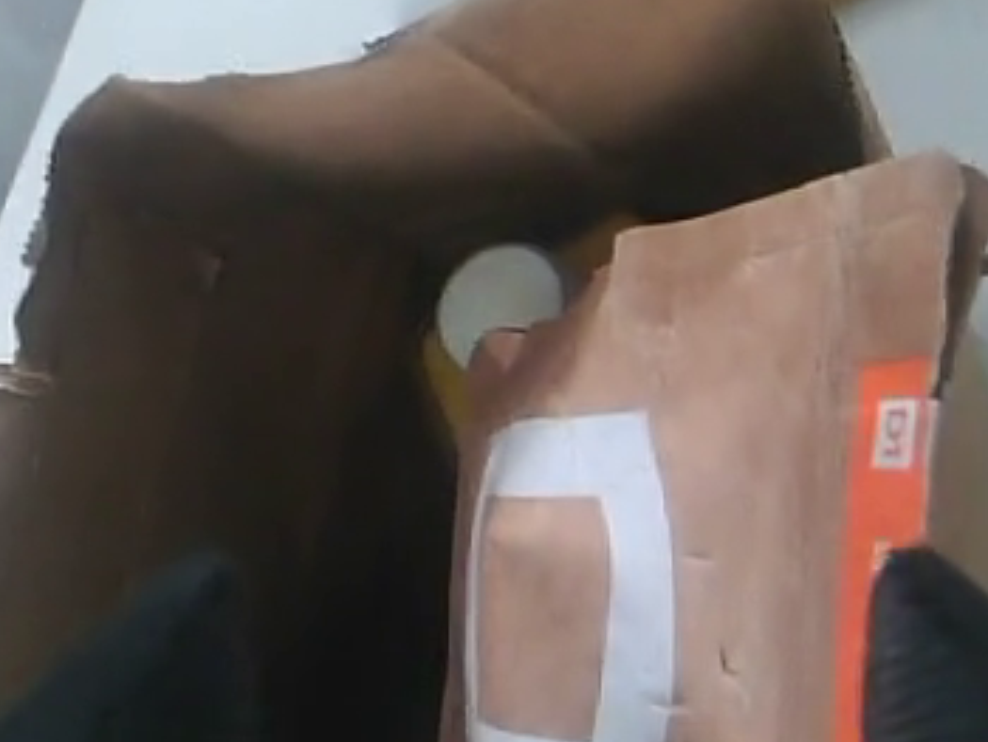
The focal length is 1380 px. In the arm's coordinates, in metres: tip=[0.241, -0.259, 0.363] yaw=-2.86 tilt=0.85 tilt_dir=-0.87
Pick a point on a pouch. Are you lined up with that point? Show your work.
Pouch: pixel (726, 715)
Where the gripper would land if lowered straight down: (801, 727)
Gap right in the image ≈ -0.015 m
Gap up in the image ≈ 0.003 m
Image right, in the arm's axes = (cos(yaw), sin(yaw)) = (cos(-2.86), sin(-2.86)) = (-0.961, -0.278)
Image up, in the arm's axes = (-sin(yaw), cos(yaw)) = (0.278, -0.961)
Move = gap right × image right + gap up × image up = -0.015 × (-0.961, -0.278) + 0.003 × (0.278, -0.961) = (0.015, 0.001) m
Target = tip + move = (0.241, -0.259) + (0.015, 0.001) = (0.256, -0.258) m
Length of the move = √(0.015² + 0.001²) = 0.015 m
Lined up (within 0.02 m)? 0.015 < 0.02, so yes
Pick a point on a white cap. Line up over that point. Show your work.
White cap: pixel (492, 297)
Where the gripper would land if lowered straight down: (801, 727)
Gap right in the image ≈ -0.104 m
Gap up in the image ≈ 0.121 m
Image right, in the arm's axes = (cos(yaw), sin(yaw)) = (cos(-2.86), sin(-2.86)) = (-0.961, -0.278)
Image up, in the arm's axes = (-sin(yaw), cos(yaw)) = (0.278, -0.961)
Move = gap right × image right + gap up × image up = -0.104 × (-0.961, -0.278) + 0.121 × (0.278, -0.961) = (0.134, -0.087) m
Target = tip + move = (0.241, -0.259) + (0.134, -0.087) = (0.375, -0.346) m
Length of the move = √(0.134² + (-0.087)²) = 0.160 m
Lined up to begin with (within 0.02 m)? 0.160 ≥ 0.02, so no
